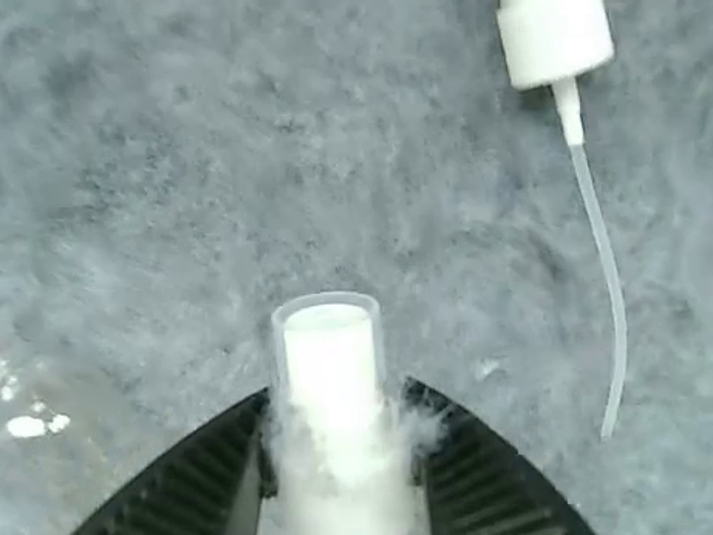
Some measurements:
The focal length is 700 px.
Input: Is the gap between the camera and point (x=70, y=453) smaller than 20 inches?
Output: yes
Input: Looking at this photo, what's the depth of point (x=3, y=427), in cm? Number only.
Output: 20
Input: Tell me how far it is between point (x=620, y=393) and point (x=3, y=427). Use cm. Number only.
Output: 18
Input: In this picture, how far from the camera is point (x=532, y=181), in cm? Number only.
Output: 18
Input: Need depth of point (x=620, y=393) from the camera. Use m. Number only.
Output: 0.21
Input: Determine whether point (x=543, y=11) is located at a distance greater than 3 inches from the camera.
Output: yes
